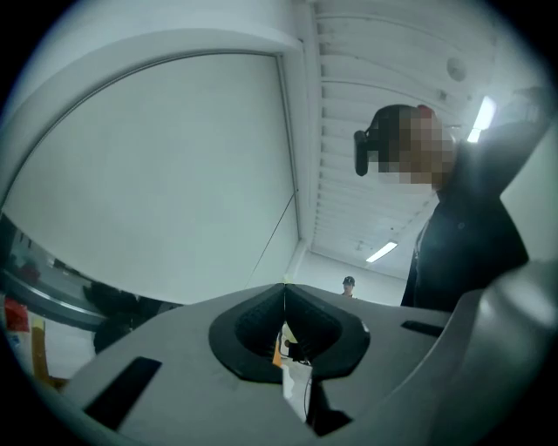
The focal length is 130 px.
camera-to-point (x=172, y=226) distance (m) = 0.51
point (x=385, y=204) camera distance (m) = 1.87
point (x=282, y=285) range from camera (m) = 0.10
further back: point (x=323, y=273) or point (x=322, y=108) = point (x=323, y=273)
